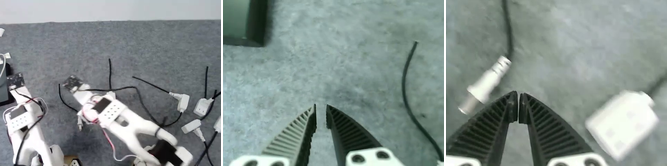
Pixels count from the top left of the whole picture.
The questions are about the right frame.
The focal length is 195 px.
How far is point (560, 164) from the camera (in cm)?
7.4
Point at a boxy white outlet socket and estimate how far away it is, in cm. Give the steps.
Pixel: (622, 123)
Edges: (599, 144), (650, 97)
Apparent size = √((650 - 599)² + (144 - 97)²) = 69 px
Actual size ≈ 6.1 cm
Depth = focal length · actual size / apparent size = 195 · 6.1 / 69 = 17.2 cm
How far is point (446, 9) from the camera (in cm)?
17.3
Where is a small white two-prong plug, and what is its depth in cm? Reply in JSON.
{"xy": [485, 84], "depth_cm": 16.8}
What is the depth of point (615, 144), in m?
0.156
